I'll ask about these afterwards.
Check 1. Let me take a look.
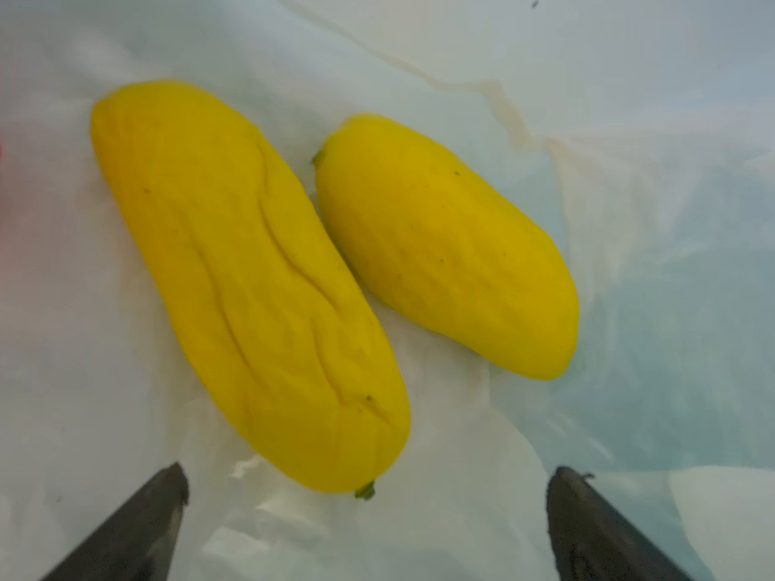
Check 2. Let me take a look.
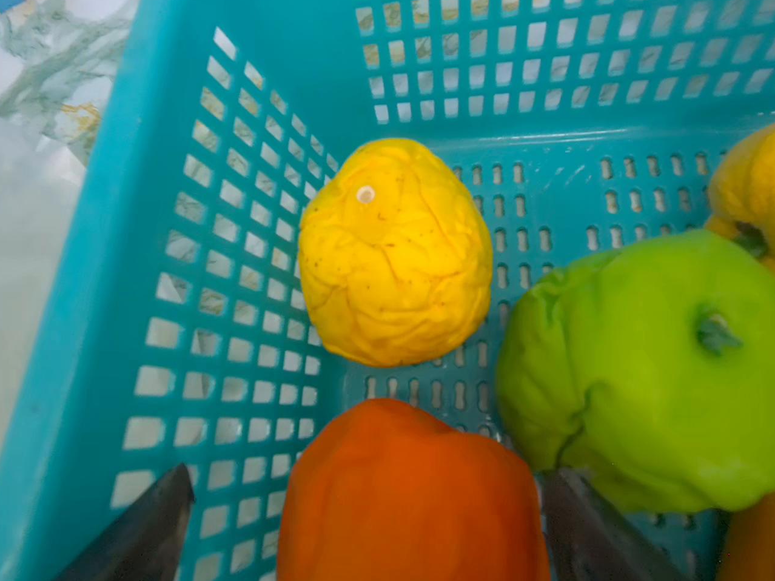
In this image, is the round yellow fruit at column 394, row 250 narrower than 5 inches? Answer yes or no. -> yes
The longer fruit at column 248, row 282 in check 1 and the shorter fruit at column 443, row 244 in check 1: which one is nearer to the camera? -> the longer fruit
